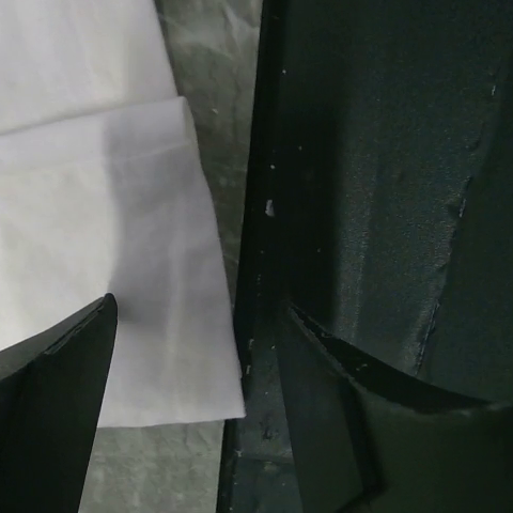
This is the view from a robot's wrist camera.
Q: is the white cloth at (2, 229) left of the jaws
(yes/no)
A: Yes
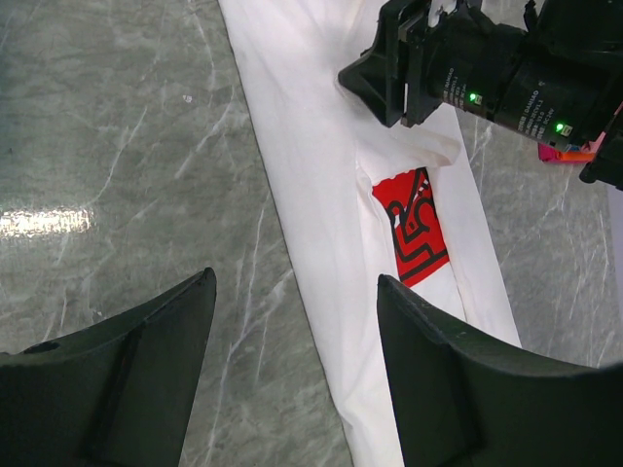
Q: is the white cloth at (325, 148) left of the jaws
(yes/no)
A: No
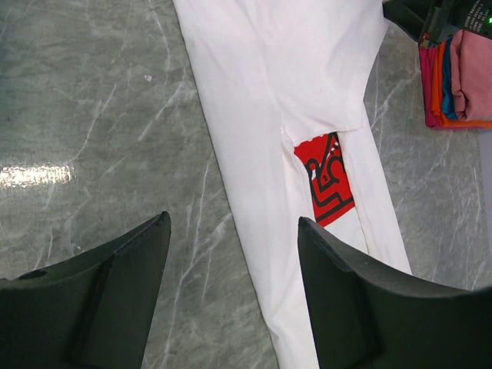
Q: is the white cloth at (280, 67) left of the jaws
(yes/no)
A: No
